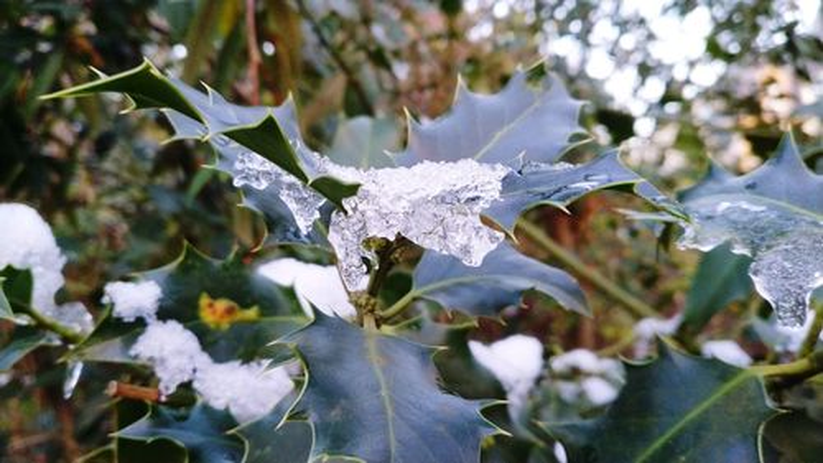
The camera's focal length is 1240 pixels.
longer object the holly leaf at x=221, y=122 vs the clump of ice at x=418, y=213:
holly leaf
3D distance between the holly leaf at x=221, y=122 and the clump of ice at x=418, y=213 (millimetres):
49
